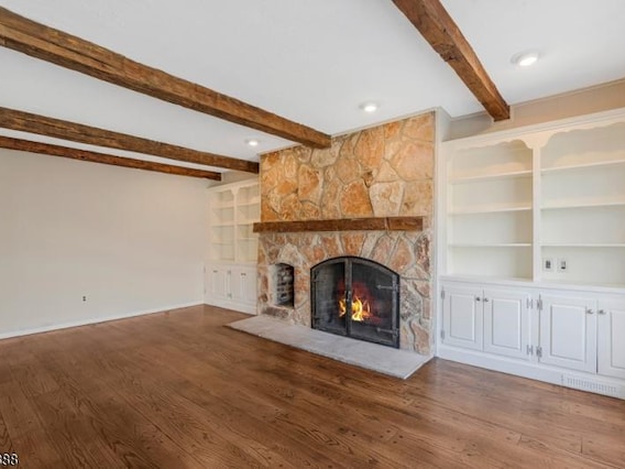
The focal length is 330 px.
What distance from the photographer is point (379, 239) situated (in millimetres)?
3973

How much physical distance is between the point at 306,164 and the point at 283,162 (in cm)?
50

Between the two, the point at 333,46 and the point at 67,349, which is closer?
the point at 333,46

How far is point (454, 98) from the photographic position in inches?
129

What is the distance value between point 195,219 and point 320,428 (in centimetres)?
516

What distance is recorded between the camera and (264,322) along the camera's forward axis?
5.01m

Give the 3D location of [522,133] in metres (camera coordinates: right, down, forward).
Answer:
(2.03, -0.98, 3.23)

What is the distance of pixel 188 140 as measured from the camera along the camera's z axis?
452cm

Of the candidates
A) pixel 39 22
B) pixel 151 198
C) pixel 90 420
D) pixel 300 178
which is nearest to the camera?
pixel 39 22

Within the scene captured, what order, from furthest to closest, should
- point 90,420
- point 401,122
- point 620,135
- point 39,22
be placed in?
point 401,122 → point 620,135 → point 90,420 → point 39,22

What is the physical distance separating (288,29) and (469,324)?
315cm

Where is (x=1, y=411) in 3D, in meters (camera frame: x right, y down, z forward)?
(-2.43, 1.38, 2.56)

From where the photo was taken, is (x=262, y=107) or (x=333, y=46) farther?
(x=262, y=107)

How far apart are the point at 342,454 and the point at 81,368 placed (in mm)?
2907

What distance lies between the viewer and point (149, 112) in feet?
11.6

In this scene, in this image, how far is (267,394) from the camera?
2.82 m

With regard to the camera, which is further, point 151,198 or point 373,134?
point 151,198

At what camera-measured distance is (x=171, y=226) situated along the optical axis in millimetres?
6211

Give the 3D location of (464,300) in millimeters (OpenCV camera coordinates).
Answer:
(1590, 683, 3463)

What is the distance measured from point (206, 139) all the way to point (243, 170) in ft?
4.36

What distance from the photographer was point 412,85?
298 centimetres

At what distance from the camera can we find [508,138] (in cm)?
330

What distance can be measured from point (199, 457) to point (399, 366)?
2025 mm
